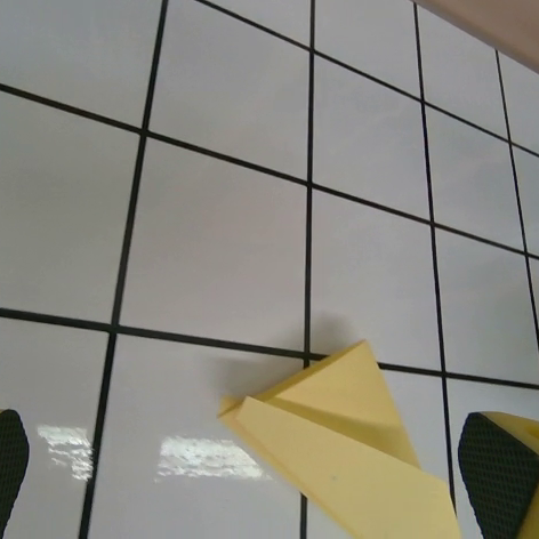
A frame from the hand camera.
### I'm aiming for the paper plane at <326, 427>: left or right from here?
right

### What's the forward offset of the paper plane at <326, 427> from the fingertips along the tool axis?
It's 79 mm.

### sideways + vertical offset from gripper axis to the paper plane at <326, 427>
You'd move 38 mm right and 80 mm down.

